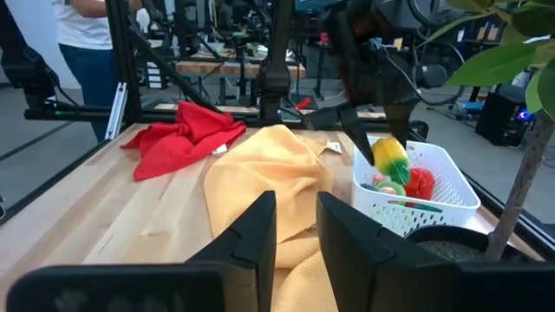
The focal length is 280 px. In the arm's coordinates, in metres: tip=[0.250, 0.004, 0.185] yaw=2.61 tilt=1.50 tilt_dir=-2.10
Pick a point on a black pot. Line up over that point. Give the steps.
Black pot: pixel (446, 233)
Spot straight below the gripper: below the image
Error right in the image ≈ 0.155 m
Error up in the image ≈ 0.119 m
Image right, in the arm's axes = (cos(yaw), sin(yaw)) = (cos(2.61), sin(2.61)) = (-0.862, 0.507)
Image up, in the arm's axes = (-sin(yaw), cos(yaw)) = (-0.507, -0.862)
Move = error right × image right + error up × image up = 0.155 × (-0.862, 0.507) + 0.119 × (-0.507, -0.862) = (-0.194, -0.024) m
Goal = tip + move = (0.250, 0.004) + (-0.194, -0.024) = (0.056, -0.020) m
Distance to move = √((-0.194)² + (-0.024)²) = 0.195 m
Lined up already (within 0.02 m)? 0.195 ≥ 0.02, so no
